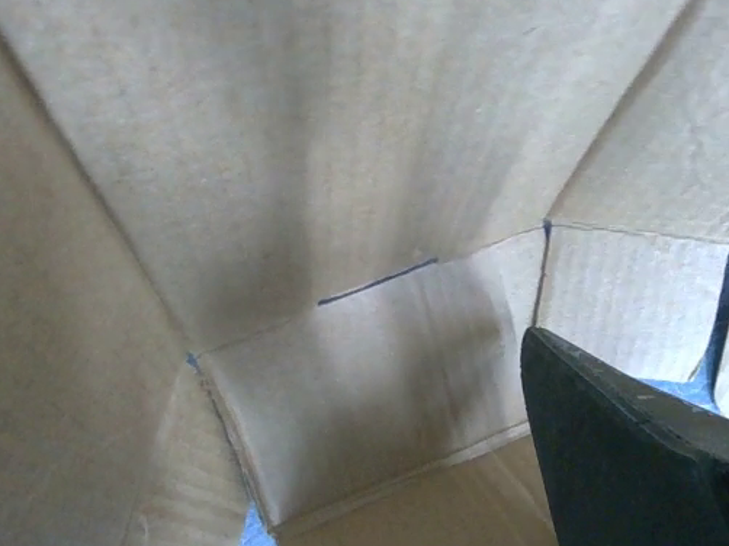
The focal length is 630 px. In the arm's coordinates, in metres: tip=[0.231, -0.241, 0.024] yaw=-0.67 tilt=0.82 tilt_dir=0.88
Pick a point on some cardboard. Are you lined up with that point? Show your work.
Cardboard: pixel (112, 135)
Spot straight below the gripper: (338, 345)
Gap right in the image ~ -0.029 m
Gap up in the image ~ 0.040 m
Image right, in the arm's axes = (cos(yaw), sin(yaw)) = (cos(-0.67), sin(-0.67)) = (0.784, -0.621)
Image up, in the arm's axes = (-sin(yaw), cos(yaw)) = (0.621, 0.784)
Move = gap right * image right + gap up * image up = -0.029 * (0.784, -0.621) + 0.040 * (0.621, 0.784) = (0.002, 0.049) m
New position = tip + move = (0.231, -0.241) + (0.002, 0.049) = (0.233, -0.192) m
Length of the move = sqrt(0.002**2 + 0.049**2) = 0.049 m
Lined up (within 0.02 m)? 0.049 >= 0.02, so no
